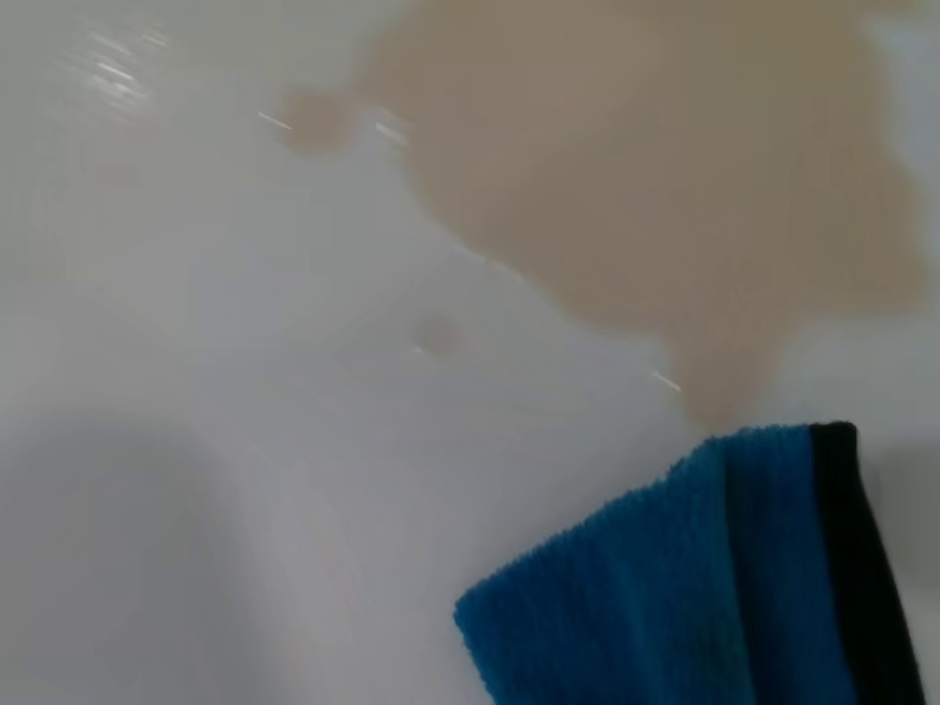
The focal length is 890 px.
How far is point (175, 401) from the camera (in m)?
0.22
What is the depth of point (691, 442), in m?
0.20
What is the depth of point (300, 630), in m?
0.21
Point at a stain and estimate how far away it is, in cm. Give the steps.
Location: (673, 162)
Edge pixels: (431, 213), (911, 213)
Apparent size = 911 - 431 = 480 px
True size ≈ 11.1 cm
Depth = focal length * true size / apparent size = 890 * 11.1 / 480 = 20.6 cm
